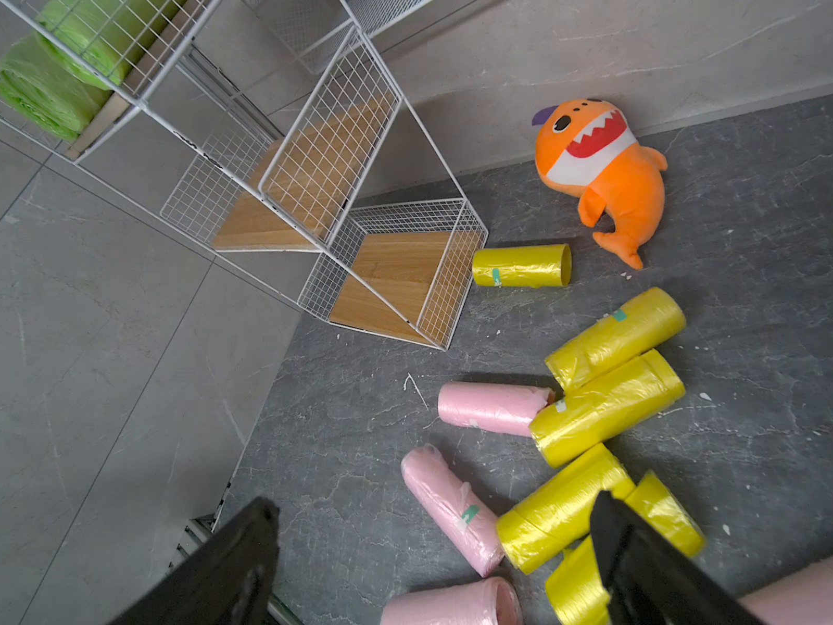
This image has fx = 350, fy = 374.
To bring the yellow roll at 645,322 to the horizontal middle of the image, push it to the left.
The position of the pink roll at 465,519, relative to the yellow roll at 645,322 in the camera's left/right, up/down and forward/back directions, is 0.18 metres to the left, 0.19 metres down and 0.01 metres forward.
